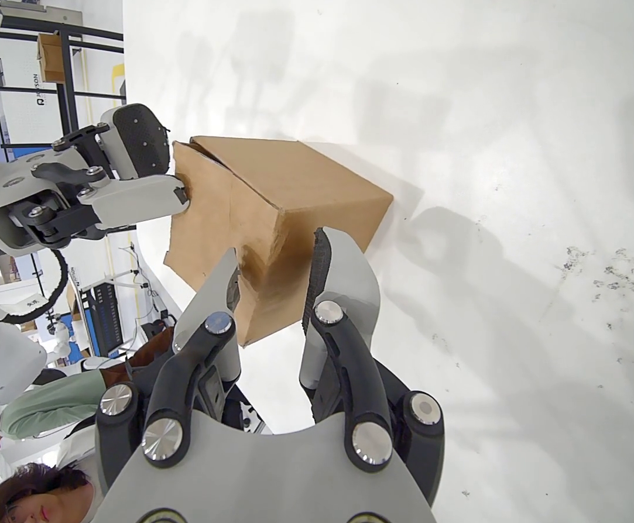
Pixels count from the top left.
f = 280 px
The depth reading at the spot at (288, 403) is 27 centimeters.
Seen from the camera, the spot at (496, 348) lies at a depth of 14 centimeters.
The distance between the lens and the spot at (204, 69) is 25 centimeters.
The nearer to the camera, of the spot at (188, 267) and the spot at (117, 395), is the spot at (117, 395).
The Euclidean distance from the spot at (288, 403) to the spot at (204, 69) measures 33 centimeters.
